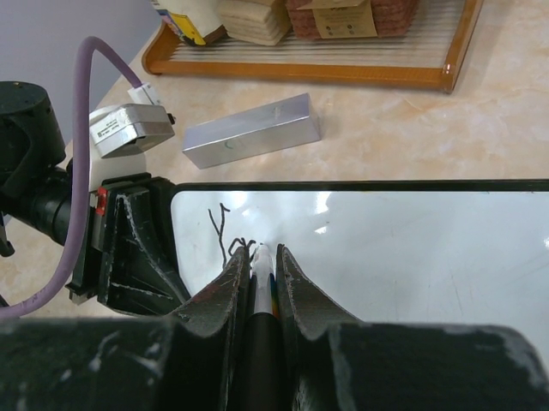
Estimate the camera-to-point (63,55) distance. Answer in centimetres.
60.8
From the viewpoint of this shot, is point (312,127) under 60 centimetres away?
yes
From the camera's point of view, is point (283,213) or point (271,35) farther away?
point (271,35)
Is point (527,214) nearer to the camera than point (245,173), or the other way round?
point (527,214)
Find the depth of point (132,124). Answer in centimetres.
21.6
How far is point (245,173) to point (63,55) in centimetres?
46.4
